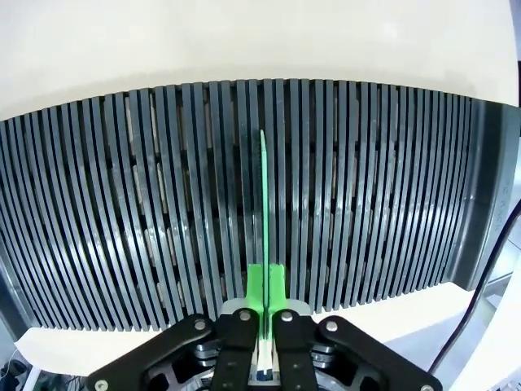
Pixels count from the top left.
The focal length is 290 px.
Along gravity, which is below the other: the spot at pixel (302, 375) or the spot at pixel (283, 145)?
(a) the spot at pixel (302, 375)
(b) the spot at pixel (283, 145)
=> (b)
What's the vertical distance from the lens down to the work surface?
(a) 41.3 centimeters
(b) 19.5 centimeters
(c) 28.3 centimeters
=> (b)
